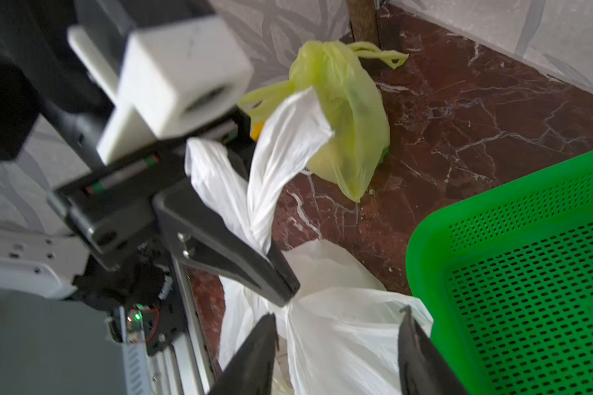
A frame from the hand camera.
**What's the remaining forward stroke to the yellow-green bag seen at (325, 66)? Use a full sentence.**
Counting only the direction the gripper points, the yellow-green bag is ahead of the jaw tips by 13.3 inches.

**how far ahead of the gripper tips is the green perforated basket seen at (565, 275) along its axis
Use a full sentence.**
In the pointing direction, the distance still to close between the jaws and the green perforated basket is 7.0 inches.

**vertical distance from gripper axis to the yellow-green bag (gripper frame)? Use a full sentence.**
Aligning the fingers with the yellow-green bag, as seen in the wrist camera, takes a vertical move of 1.8 inches up.

